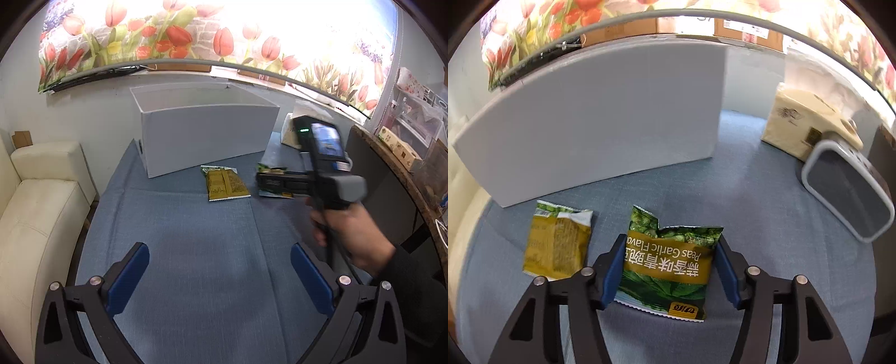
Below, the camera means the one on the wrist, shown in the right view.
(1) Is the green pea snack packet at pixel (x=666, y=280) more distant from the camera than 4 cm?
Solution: yes
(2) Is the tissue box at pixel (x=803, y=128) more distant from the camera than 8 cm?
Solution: yes
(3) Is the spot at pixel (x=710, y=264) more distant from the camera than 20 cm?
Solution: no
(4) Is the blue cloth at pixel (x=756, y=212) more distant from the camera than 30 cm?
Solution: no
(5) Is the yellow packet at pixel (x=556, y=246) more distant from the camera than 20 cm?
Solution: no
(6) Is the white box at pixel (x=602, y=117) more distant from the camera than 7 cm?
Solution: yes
